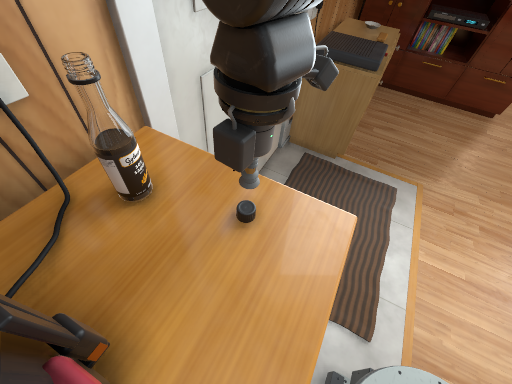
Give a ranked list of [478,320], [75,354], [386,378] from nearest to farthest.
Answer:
1. [75,354]
2. [386,378]
3. [478,320]

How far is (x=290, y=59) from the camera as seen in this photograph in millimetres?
158

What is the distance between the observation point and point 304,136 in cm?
157.1

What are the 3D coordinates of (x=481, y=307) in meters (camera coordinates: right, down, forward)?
(0.969, 0.496, 1.035)

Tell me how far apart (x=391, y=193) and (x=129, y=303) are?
149.4 centimetres

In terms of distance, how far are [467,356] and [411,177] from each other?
96.8cm

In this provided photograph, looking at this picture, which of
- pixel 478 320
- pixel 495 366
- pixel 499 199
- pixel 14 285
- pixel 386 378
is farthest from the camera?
pixel 499 199

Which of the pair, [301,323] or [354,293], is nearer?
[301,323]

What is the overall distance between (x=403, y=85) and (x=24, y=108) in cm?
266.5

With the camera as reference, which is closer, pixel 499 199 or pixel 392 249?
pixel 392 249

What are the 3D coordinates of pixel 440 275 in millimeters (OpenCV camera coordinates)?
(855, 387, 1115)

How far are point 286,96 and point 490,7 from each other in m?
2.97

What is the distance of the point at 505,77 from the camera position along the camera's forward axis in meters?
1.87

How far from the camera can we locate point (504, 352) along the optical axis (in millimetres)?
929

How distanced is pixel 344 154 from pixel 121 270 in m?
1.59

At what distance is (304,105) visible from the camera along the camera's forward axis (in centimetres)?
142.9

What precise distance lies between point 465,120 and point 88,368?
278.4 centimetres

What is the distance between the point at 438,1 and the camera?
2074 millimetres

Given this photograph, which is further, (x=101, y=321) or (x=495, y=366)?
(x=495, y=366)

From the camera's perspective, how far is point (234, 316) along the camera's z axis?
255mm

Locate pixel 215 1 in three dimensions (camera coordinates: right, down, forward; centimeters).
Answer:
(-2.3, -10.9, 13.7)

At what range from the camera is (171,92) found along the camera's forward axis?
535 millimetres

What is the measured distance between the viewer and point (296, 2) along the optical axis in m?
0.14
